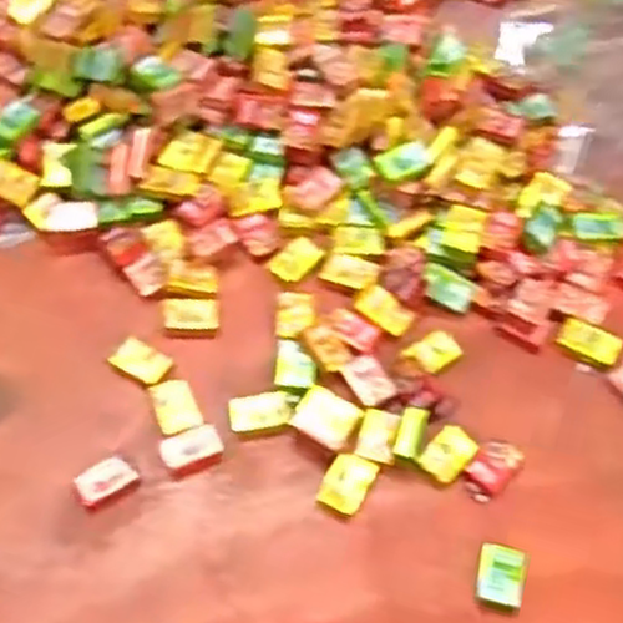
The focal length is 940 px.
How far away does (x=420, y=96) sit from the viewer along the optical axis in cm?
51.3

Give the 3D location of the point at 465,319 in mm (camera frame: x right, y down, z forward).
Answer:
(76, 4, 468)

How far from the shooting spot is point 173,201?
494 mm

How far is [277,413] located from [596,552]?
0.502ft

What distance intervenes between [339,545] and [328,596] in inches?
0.90

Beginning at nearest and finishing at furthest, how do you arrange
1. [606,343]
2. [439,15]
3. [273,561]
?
[273,561]
[606,343]
[439,15]

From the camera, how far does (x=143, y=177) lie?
491 mm

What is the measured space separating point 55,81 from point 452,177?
0.216 m

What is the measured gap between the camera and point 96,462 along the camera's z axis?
1.384ft

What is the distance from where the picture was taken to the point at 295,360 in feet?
1.470

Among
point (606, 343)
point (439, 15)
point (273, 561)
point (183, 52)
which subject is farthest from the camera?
point (439, 15)

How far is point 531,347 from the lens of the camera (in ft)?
1.521

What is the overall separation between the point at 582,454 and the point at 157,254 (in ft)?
0.746

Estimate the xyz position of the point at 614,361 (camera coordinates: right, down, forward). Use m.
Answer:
(0.145, 0.024, 0.453)

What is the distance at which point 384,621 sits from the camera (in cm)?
39.3

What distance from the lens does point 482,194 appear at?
48.2 centimetres

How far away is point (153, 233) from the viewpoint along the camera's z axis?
48.3cm

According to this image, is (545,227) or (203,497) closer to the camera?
(203,497)

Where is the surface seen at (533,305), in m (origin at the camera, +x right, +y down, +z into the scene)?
(0.108, -0.003, 0.460)

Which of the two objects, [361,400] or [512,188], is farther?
[512,188]

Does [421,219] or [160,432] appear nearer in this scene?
[160,432]

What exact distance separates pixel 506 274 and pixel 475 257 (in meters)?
0.018

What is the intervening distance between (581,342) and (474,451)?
0.079 m
